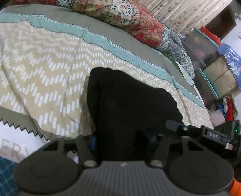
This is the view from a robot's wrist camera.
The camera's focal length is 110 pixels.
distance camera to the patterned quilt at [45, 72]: 14.8 centimeters
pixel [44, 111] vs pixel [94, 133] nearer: pixel [44, 111]
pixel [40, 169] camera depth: 4.4 centimeters
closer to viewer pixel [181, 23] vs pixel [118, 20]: pixel [118, 20]
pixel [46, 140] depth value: 10.7 centimeters
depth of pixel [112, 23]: 47.1 centimeters
